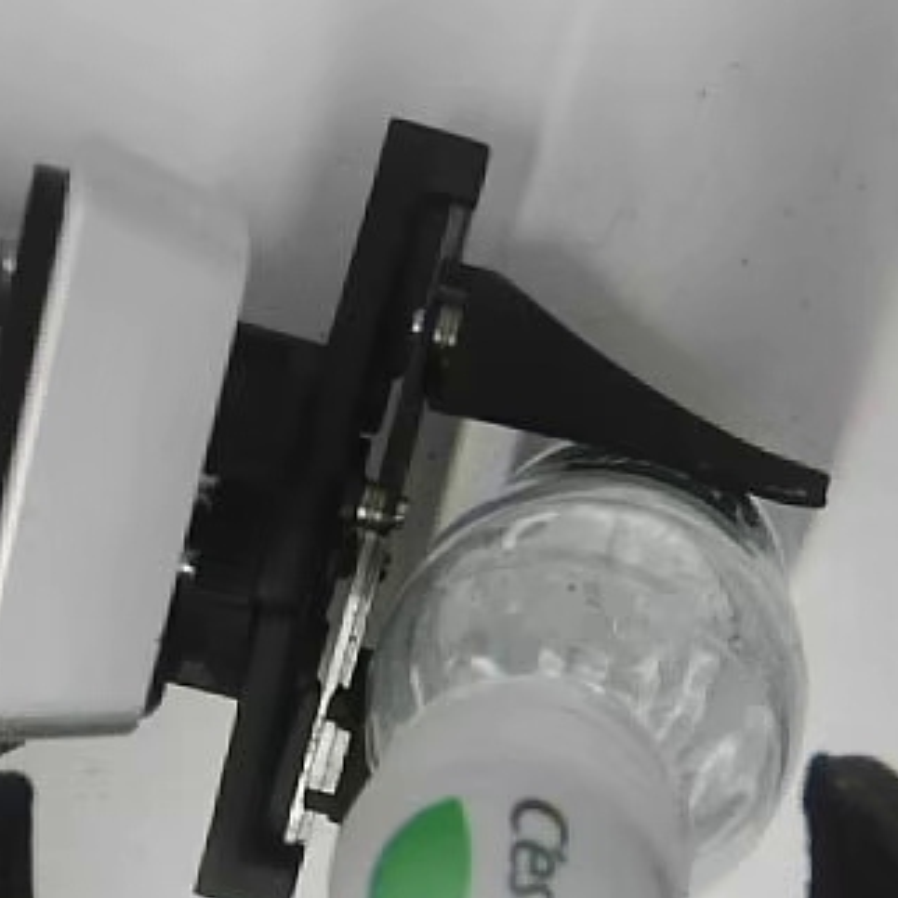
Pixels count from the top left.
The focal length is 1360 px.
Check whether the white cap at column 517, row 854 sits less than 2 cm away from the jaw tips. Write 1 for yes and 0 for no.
1

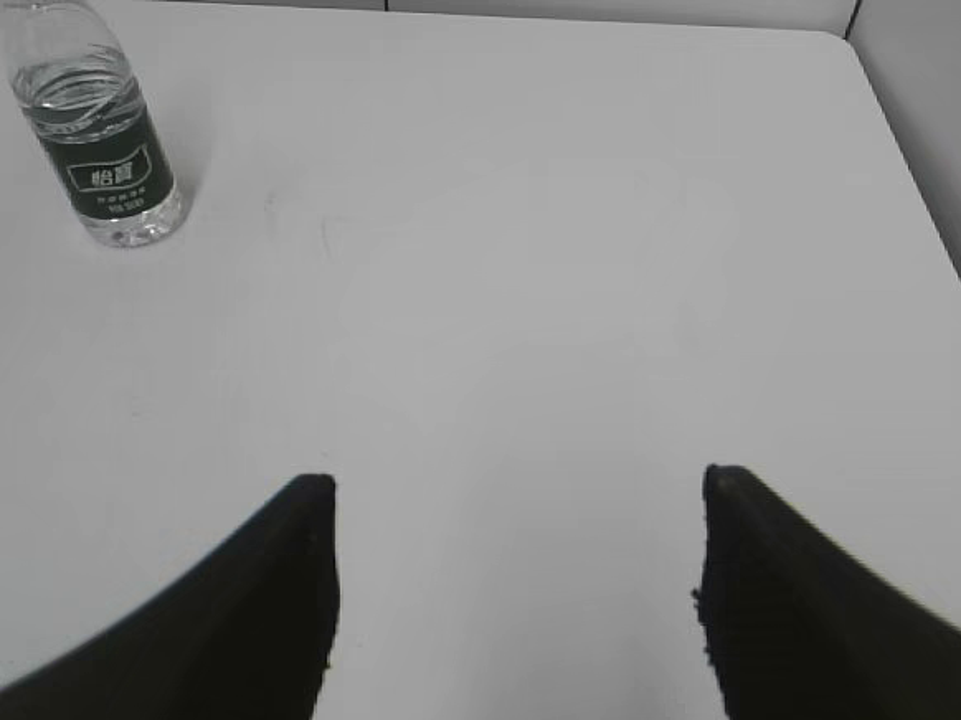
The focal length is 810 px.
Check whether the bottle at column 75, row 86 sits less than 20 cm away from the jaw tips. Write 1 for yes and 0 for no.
0

